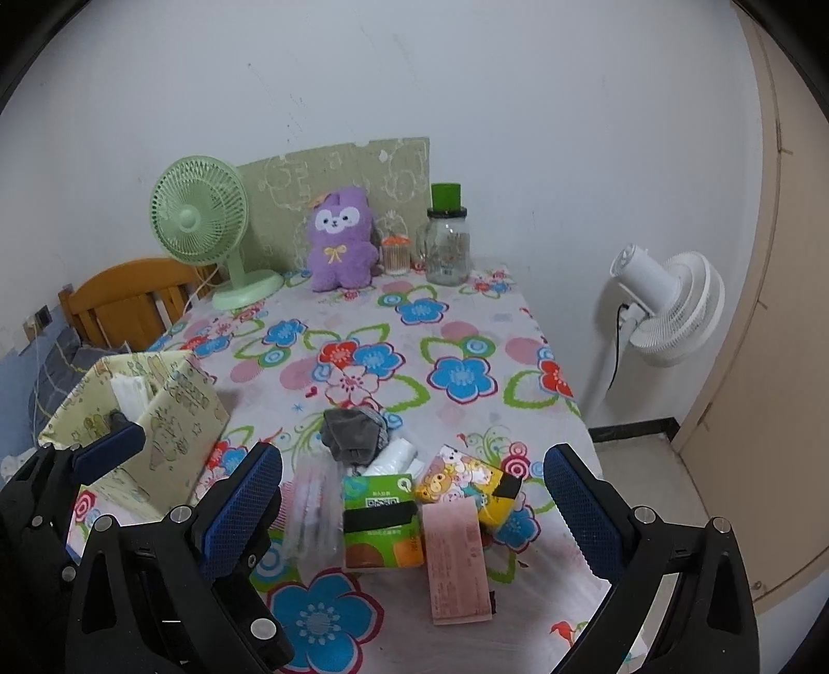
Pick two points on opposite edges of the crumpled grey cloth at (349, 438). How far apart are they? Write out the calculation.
Actual size ≈ 6.0 cm
Endpoints: (321, 440), (389, 436)
Size in the image = √((389 - 321)² + (440 - 436)²) = 68 px
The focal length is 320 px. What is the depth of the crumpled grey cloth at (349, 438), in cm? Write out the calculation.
Distance from the camera = focal length × actual size / size in the image = 320 × 6.0 / 68 = 28.2 cm
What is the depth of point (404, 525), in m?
0.197
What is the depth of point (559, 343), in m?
0.813
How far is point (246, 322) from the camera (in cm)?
51.7
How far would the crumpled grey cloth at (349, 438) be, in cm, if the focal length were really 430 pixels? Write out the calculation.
Distance from the camera = focal length × actual size / size in the image = 430 × 6.0 / 68 = 37.9 cm
